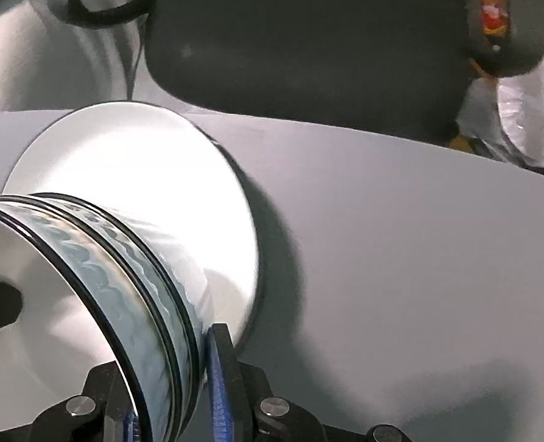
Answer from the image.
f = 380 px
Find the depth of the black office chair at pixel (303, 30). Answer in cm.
45cm

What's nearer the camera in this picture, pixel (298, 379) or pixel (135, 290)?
pixel (135, 290)

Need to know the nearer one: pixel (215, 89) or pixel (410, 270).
pixel (410, 270)

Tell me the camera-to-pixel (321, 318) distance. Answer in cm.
21cm

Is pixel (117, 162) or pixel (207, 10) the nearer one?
pixel (117, 162)

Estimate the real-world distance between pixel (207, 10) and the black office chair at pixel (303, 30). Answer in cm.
14cm

